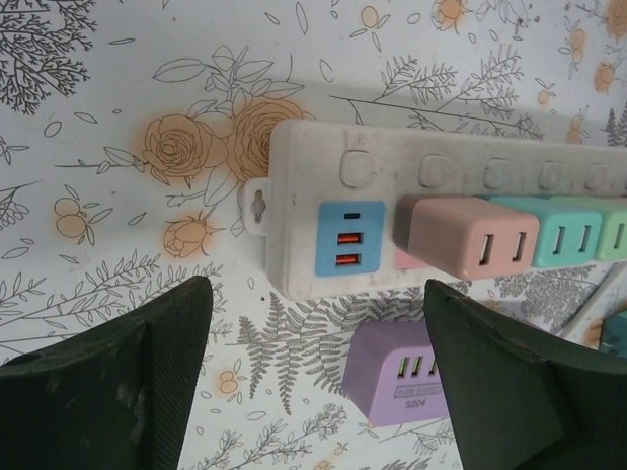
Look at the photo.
Compute the depth of the pink plug at column 469, row 236 in camera coordinates.
A. 45 mm
B. 67 mm
C. 99 mm
D. 147 mm
-> D.
Which has the larger distance to the camera, the point at column 460, row 300 or the point at column 163, row 255?
A. the point at column 460, row 300
B. the point at column 163, row 255
-> B.
what's the real distance the point at column 492, row 30 to the pink plug at column 469, row 236
A. 142 mm
B. 1100 mm
C. 281 mm
D. 556 mm
-> A.
Need depth of the point at column 218, row 180 from the camera.
A. 67 mm
B. 178 mm
C. 110 mm
D. 290 mm
-> B.
whether the point at column 223, row 166 is farther from the viewer than the point at column 492, row 30
A. Yes
B. No
-> B.
Compute the depth of the point at column 356, row 70 in camera coordinates.
A. 48 mm
B. 192 mm
C. 96 mm
D. 24 mm
-> B.
